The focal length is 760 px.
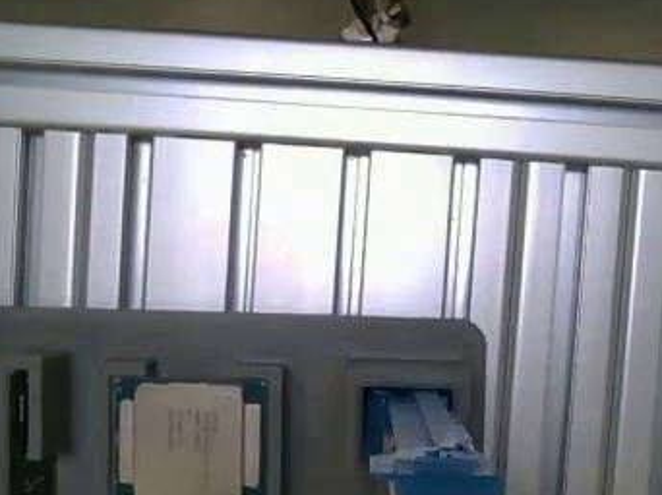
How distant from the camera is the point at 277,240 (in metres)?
0.279

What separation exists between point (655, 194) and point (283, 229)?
0.135 metres

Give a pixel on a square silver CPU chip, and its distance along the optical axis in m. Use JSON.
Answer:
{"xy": [190, 443], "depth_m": 0.255}

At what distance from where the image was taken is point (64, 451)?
0.272m

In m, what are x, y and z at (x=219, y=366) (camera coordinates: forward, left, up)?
(0.266, 0.038, -0.042)

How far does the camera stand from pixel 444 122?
0.907 feet

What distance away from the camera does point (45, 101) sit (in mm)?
286

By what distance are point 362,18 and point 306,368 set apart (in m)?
0.571

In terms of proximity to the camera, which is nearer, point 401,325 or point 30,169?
point 401,325

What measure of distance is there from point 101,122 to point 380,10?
0.522 m

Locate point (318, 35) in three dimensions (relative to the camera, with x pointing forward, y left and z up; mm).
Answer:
(1120, 16, 299)

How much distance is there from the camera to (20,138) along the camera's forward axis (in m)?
0.287

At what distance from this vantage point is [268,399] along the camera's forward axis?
10.14 inches

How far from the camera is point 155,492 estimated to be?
25.6 centimetres

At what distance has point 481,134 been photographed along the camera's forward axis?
275 mm

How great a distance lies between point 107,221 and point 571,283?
0.170 metres

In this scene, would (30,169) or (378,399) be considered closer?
(378,399)

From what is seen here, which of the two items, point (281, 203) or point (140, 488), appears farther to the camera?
point (281, 203)
